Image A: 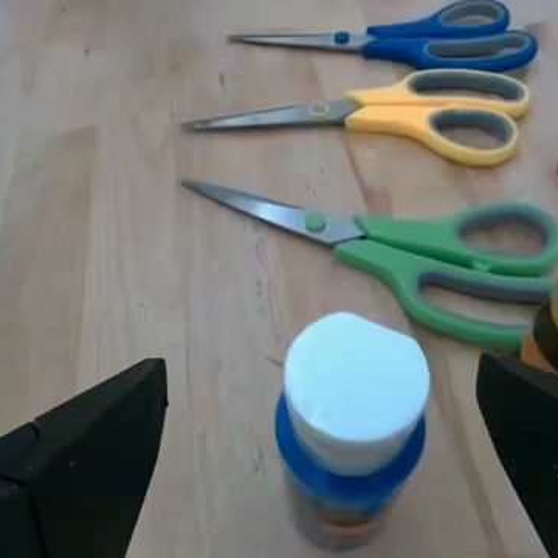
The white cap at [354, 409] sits 2.1 cm from the gripper's fingertips.
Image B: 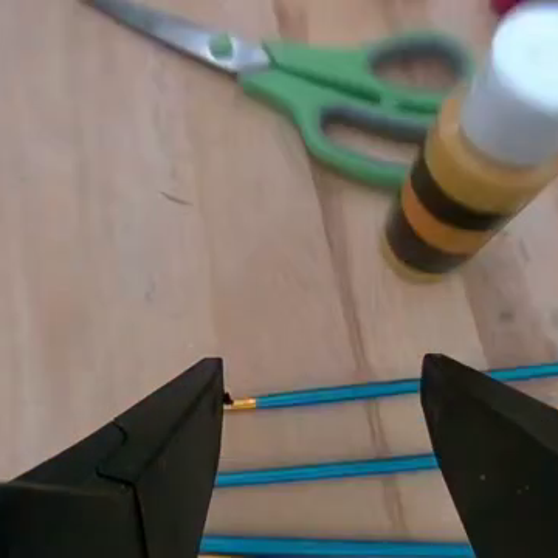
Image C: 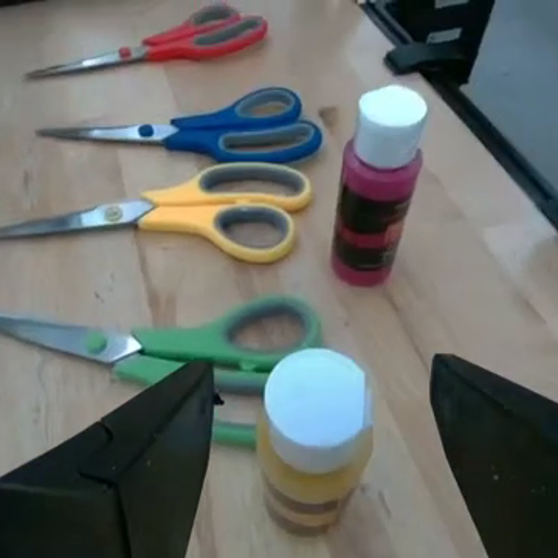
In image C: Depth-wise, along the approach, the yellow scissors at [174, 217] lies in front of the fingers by 18.4 cm.
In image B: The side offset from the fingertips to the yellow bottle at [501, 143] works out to 4.2 cm to the right.
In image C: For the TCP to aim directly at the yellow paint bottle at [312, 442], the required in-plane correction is 0.0 cm to the left and 2.2 cm down.
